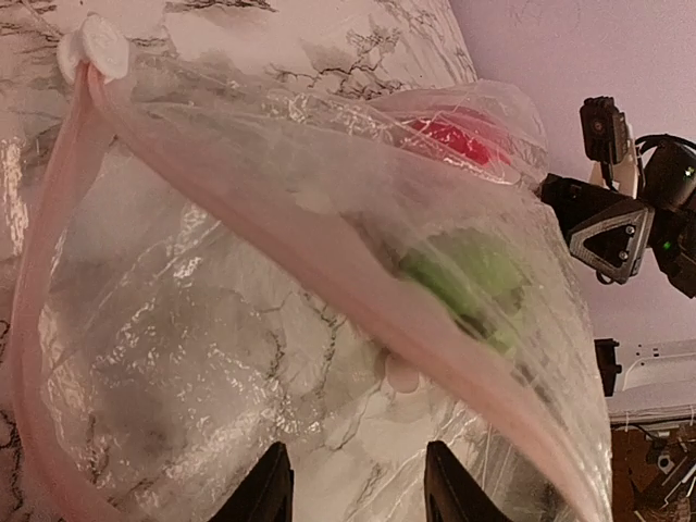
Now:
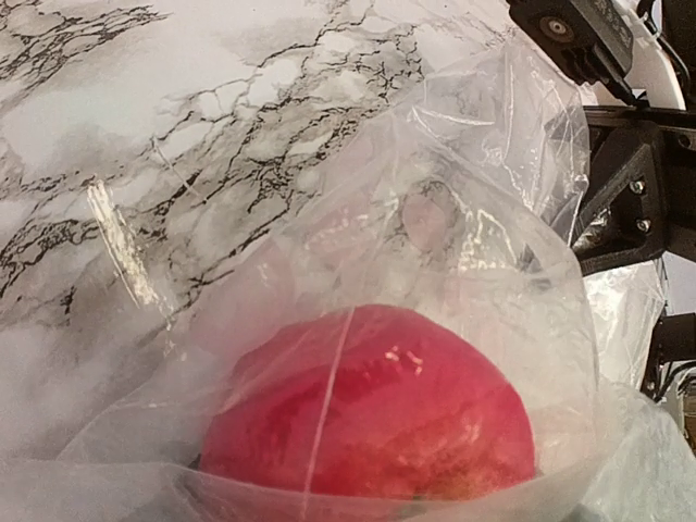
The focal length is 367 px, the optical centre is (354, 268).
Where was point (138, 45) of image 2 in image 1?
[258, 21]
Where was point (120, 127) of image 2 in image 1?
[243, 68]
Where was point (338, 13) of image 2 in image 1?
[363, 58]
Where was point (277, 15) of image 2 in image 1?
[332, 44]
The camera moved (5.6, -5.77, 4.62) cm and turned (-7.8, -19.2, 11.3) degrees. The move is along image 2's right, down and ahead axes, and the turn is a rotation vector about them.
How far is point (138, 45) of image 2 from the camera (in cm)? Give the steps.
Same point in image 1: (258, 21)
Lens distortion: too large to triangulate
Estimated depth ≈ 10.3 cm
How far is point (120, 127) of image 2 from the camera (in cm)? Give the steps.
Same point in image 1: (243, 68)
Lens distortion: too large to triangulate
Estimated depth ≈ 9.8 cm
